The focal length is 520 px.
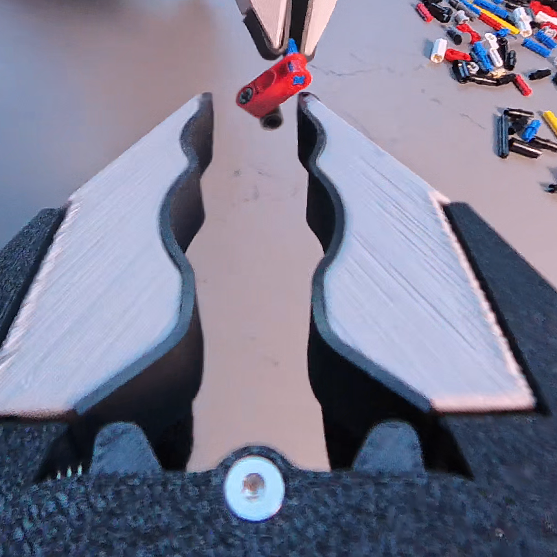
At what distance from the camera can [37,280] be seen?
0.080m

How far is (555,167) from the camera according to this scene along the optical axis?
281 mm

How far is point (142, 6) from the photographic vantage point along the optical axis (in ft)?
0.842

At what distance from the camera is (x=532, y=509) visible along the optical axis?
0.058m

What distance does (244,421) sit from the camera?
0.191 m

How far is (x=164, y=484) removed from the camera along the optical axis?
2.29 inches

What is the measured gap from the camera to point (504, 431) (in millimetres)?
68

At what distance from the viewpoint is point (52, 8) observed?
0.789 ft
